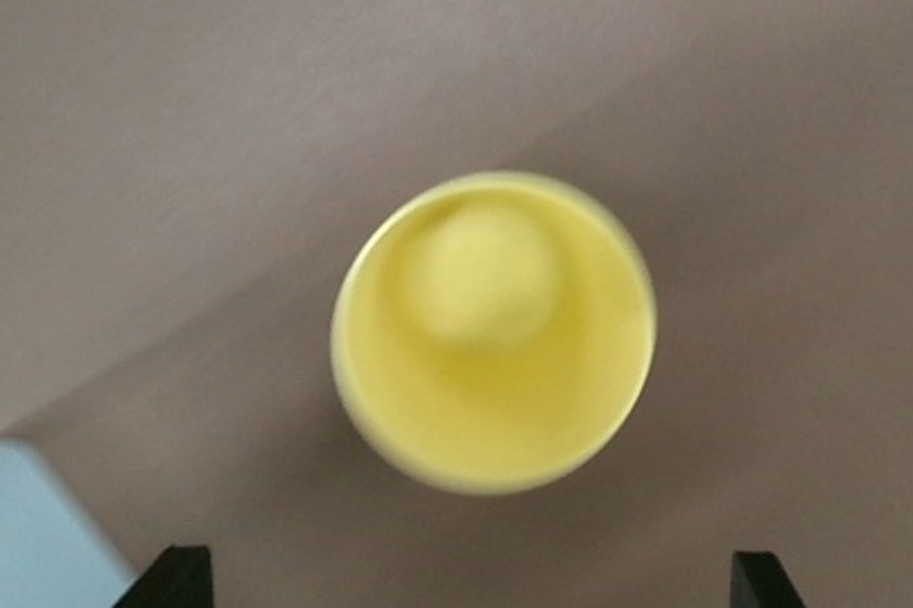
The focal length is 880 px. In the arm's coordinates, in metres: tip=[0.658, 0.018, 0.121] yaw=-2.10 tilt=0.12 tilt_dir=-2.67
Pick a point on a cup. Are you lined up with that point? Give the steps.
Cup: at (491, 333)
Spot straight below the gripper: (462, 381)
Offset right in the image ≈ 0.011 m
Offset up in the image ≈ 0.010 m
Image right, in the arm's axes = (cos(yaw), sin(yaw)) = (cos(-2.10), sin(-2.10)) = (-0.505, -0.863)
Image up, in the arm's axes = (-sin(yaw), cos(yaw)) = (0.863, -0.505)
Move = offset right · image right + offset up · image up = 0.011 · (-0.505, -0.863) + 0.010 · (0.863, -0.505) = (0.003, -0.015) m
New position = tip + move = (0.658, 0.018) + (0.003, -0.015) = (0.661, 0.003) m
Length of the move = √(0.003² + (-0.015)²) = 0.015 m
Lined up (within 0.02 m)? 0.015 < 0.02, so yes
